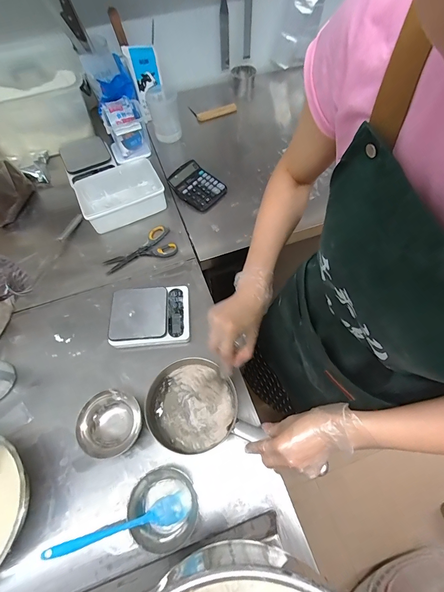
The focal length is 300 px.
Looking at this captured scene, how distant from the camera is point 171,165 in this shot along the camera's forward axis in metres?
1.022

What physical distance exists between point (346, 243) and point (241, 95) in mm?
1067

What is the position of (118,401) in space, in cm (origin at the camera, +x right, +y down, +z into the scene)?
(-19.6, 20.2, 56.6)

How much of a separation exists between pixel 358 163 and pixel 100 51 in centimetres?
98.8

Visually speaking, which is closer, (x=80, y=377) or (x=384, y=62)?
(x=384, y=62)

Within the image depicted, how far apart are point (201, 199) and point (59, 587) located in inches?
33.15

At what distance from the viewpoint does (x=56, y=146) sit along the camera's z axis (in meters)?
0.946

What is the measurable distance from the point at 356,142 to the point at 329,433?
1.155 feet

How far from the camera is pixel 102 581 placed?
46.0 cm

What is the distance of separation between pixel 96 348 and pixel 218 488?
370 millimetres

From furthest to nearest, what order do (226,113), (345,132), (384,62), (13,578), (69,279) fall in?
1. (226,113)
2. (69,279)
3. (13,578)
4. (345,132)
5. (384,62)

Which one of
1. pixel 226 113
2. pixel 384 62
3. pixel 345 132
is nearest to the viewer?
pixel 384 62

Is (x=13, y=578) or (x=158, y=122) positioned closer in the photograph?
(x=13, y=578)

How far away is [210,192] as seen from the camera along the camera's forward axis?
33.55 inches

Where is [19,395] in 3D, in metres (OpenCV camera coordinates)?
(-0.415, 0.203, 0.607)

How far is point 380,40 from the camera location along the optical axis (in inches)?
8.94

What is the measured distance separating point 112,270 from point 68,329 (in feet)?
0.582

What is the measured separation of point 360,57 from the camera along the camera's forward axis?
0.237m

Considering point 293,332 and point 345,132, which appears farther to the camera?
point 293,332

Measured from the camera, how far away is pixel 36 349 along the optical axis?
0.654 metres

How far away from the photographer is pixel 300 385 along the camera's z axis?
81.3 cm

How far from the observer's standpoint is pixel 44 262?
29.64 inches

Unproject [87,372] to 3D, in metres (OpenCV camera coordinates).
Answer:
(-0.279, 0.159, 0.616)
